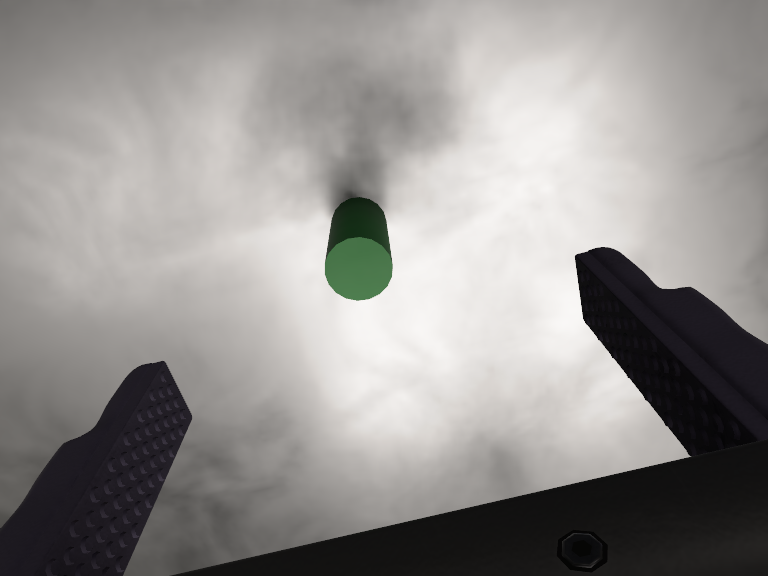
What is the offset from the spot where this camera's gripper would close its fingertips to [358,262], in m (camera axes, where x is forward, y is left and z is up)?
(0.052, 0.007, 0.023)

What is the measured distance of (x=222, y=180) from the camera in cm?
24.5

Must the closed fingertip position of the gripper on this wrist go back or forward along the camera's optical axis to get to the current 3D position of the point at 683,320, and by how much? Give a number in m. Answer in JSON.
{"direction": "back", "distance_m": 0.047}

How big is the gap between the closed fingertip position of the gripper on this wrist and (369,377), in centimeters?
14.1

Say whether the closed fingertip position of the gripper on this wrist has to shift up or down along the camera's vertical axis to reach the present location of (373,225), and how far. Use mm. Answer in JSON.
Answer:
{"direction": "up", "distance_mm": 38}

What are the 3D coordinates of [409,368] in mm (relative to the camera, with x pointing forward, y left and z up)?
(288, -13, -41)

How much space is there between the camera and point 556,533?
0.057 meters

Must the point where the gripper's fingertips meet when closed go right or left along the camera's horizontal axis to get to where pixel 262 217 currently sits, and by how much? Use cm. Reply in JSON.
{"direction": "left", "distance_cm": 5.2}

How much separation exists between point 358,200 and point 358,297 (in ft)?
0.180

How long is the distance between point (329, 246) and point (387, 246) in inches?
0.85

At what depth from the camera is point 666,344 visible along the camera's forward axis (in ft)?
0.332

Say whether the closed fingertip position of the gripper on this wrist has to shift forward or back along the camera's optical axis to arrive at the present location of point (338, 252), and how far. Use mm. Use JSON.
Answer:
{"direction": "forward", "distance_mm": 51}

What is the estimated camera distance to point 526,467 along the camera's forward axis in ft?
1.043

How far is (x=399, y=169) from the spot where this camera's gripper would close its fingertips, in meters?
0.115

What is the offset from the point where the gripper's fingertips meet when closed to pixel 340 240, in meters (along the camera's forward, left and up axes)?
(0.051, 0.013, 0.031)

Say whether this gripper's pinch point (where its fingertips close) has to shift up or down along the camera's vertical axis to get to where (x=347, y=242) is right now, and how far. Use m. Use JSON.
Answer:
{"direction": "up", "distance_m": 0.030}

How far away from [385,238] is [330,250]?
0.025m

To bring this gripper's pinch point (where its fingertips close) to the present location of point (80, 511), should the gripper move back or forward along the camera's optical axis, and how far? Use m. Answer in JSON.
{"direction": "back", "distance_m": 0.047}

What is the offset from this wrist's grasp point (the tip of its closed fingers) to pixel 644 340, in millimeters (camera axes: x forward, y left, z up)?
(-42, -53, 4)

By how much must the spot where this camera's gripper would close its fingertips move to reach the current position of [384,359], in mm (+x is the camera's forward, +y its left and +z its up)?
(133, -3, -22)
